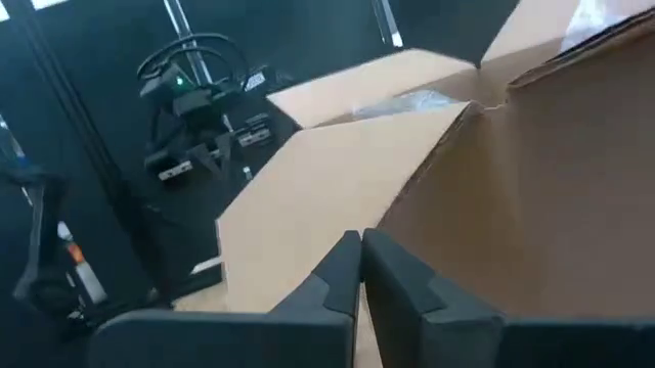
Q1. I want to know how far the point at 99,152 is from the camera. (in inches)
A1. That's 30 inches.

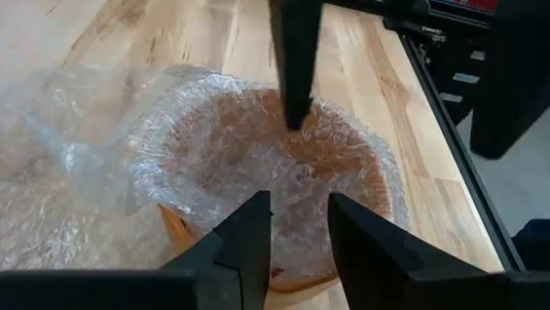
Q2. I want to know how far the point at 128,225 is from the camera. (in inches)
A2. That's 7 inches.

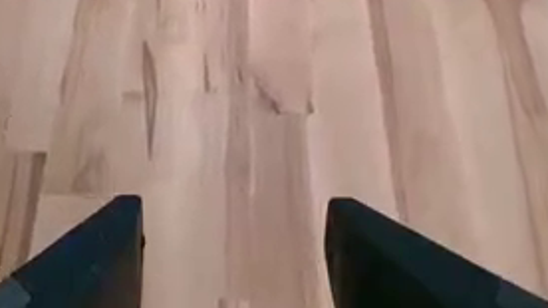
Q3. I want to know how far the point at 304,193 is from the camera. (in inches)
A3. That's 16 inches.

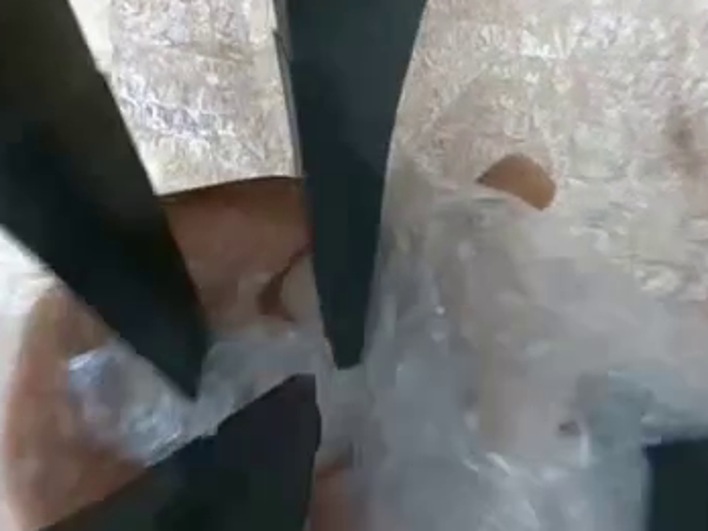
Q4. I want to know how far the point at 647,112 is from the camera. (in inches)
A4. That's 8 inches.

